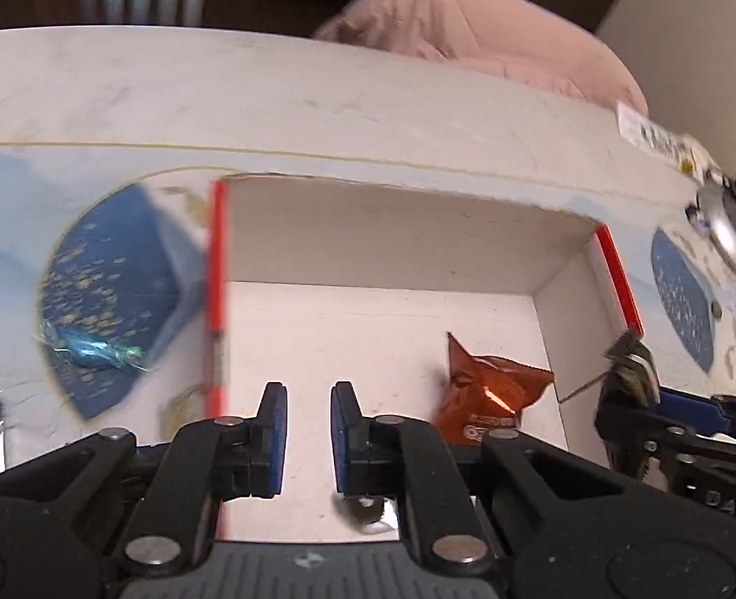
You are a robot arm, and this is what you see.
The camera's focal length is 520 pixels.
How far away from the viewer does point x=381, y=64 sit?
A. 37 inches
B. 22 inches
B. 22 inches

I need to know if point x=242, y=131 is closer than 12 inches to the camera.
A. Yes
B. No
B. No

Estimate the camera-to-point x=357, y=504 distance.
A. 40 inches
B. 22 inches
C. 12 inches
C. 12 inches

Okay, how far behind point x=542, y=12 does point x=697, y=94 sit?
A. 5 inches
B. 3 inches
A. 5 inches

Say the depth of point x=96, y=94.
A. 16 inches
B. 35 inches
A. 16 inches

